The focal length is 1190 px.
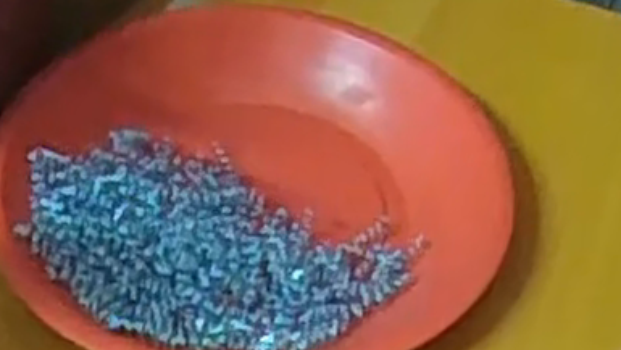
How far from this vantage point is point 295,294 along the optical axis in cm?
42.9

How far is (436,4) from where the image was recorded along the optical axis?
0.586m

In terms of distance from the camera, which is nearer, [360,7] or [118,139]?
[118,139]

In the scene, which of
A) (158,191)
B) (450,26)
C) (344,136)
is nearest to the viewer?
(158,191)

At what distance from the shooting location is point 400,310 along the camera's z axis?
0.427 m

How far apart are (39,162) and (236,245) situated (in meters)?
0.082

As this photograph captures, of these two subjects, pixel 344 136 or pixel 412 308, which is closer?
pixel 412 308

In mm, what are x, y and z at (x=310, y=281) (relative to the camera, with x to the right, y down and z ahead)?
(0, 39, 433)

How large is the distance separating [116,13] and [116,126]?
0.086 metres

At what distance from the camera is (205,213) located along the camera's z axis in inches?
17.66

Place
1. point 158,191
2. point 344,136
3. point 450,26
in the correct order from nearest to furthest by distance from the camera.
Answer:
point 158,191
point 344,136
point 450,26

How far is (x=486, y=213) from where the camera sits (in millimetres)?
444

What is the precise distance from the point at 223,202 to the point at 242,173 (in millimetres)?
34

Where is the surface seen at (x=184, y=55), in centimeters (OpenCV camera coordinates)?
(-5.4, -5.1, 51.6)

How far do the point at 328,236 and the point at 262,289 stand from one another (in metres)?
0.049

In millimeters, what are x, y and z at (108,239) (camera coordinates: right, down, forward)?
(-74, 24, 436)

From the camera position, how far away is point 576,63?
576mm

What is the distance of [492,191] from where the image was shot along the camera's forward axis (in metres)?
0.450

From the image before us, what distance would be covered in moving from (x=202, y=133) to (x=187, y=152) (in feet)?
0.039

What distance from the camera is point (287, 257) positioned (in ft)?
1.434

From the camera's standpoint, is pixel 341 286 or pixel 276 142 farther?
pixel 276 142

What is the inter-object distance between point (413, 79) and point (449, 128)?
0.101 feet

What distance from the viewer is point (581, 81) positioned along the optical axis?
57.7 centimetres
